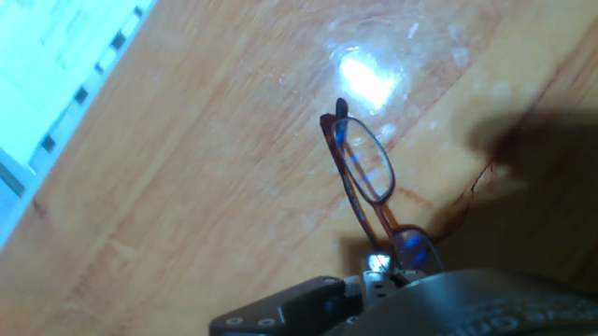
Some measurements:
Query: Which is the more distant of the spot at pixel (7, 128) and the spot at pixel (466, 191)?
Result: The spot at pixel (7, 128)
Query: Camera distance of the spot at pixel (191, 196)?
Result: 0.274 metres
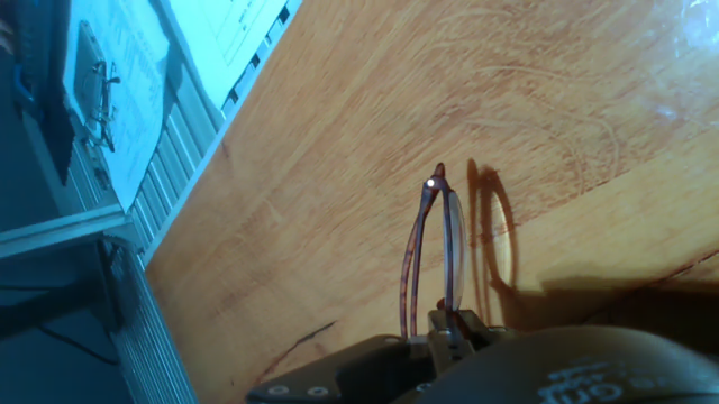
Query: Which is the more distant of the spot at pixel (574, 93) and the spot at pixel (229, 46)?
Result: The spot at pixel (229, 46)
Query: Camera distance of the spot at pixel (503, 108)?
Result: 0.210 metres
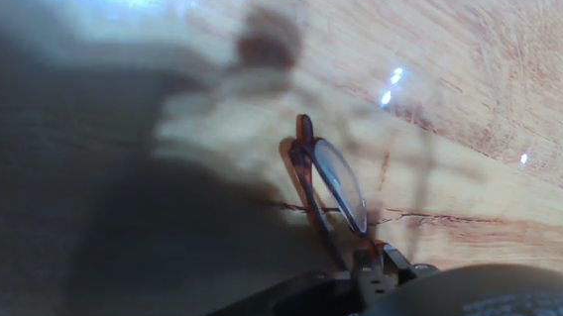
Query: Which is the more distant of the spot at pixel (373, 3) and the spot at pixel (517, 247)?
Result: The spot at pixel (517, 247)
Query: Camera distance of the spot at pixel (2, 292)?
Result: 0.165 metres
